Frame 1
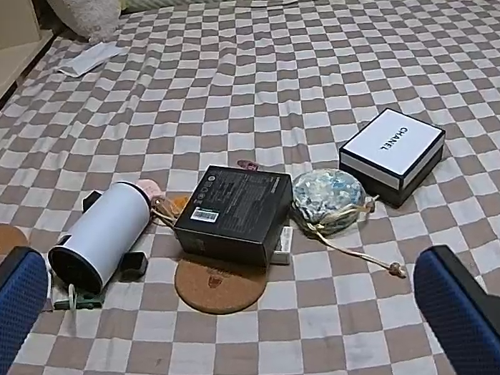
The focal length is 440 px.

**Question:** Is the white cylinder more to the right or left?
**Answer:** left

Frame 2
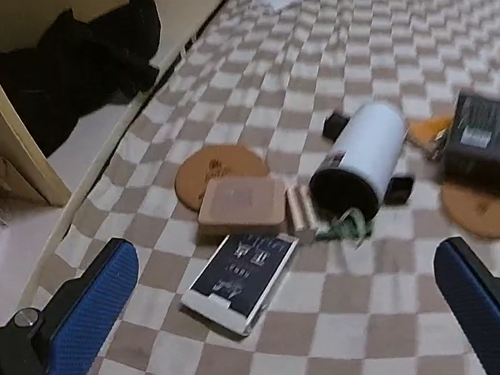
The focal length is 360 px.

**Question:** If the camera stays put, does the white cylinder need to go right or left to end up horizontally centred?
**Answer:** left

